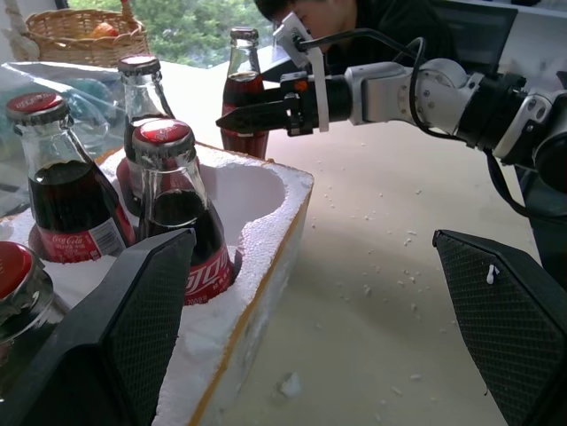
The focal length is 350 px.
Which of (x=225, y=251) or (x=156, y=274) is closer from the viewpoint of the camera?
(x=156, y=274)

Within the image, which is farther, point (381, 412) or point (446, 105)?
point (446, 105)

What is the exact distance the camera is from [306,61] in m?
0.336

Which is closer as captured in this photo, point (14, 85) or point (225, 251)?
point (225, 251)

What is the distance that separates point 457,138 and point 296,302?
0.218 metres

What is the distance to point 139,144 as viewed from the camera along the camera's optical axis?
157 mm

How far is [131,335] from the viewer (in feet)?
0.206

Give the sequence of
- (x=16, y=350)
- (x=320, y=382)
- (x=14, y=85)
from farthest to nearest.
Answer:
(x=14, y=85)
(x=320, y=382)
(x=16, y=350)

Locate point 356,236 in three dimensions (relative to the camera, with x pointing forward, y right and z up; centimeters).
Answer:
(37.7, 7.9, -2.4)

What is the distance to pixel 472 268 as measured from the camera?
8.3 cm

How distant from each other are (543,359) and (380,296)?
0.875 ft

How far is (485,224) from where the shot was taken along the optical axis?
405 mm

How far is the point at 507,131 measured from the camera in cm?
29.5

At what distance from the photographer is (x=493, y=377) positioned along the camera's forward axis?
0.242ft

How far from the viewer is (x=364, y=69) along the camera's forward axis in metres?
0.331

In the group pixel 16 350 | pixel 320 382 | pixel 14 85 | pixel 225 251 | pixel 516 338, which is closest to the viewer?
pixel 516 338

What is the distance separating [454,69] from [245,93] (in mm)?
194

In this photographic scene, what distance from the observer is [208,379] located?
0.523 feet

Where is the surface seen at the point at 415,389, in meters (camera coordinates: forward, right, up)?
(0.255, 0.097, -0.129)

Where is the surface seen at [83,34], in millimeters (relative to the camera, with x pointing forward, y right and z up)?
(662, -382, 345)

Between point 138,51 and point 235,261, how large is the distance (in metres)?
0.523

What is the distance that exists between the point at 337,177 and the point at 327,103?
148 millimetres

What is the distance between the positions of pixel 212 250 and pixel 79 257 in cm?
8.6
